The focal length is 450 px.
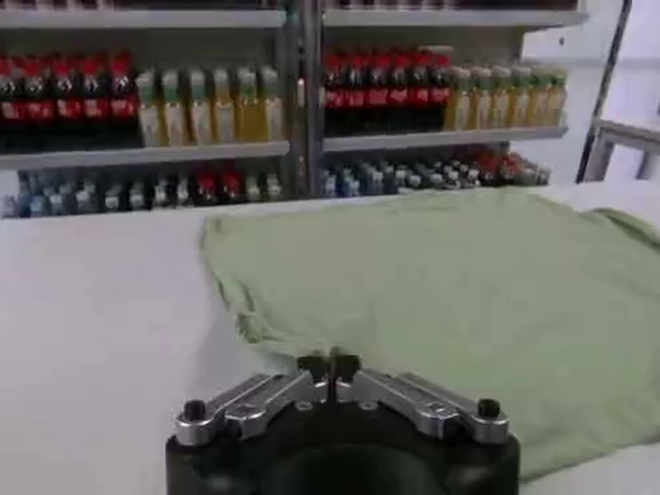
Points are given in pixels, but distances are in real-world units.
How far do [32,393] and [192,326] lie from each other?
0.441ft

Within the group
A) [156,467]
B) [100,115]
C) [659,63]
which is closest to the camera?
[156,467]

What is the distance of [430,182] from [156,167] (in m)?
0.950

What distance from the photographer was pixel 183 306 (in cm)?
43.0

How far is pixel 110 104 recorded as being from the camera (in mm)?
1206

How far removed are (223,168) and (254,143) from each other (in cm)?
20.4

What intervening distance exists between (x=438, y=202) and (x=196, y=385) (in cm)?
49.2

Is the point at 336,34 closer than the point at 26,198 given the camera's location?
No

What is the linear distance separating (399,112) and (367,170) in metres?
0.218

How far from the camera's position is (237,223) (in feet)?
2.019

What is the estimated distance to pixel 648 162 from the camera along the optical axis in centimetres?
257.8

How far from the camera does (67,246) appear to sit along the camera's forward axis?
21.18 inches

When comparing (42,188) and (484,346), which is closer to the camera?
(484,346)

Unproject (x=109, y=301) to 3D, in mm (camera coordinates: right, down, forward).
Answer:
(-223, 55, 432)

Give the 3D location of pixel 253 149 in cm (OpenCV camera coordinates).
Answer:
(-23.4, -29.4, 133.1)

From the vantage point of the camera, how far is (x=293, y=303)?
1.455 feet

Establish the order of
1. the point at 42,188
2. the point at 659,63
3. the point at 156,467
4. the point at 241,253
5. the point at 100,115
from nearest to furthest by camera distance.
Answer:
the point at 156,467 < the point at 241,253 < the point at 100,115 < the point at 42,188 < the point at 659,63

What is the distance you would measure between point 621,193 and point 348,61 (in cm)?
87.9

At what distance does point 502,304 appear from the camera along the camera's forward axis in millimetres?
453

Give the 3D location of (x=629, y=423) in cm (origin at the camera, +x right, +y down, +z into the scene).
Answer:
(20.9, 12.3, 32.1)

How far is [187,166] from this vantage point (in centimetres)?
149.8

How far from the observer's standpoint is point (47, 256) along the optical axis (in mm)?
514
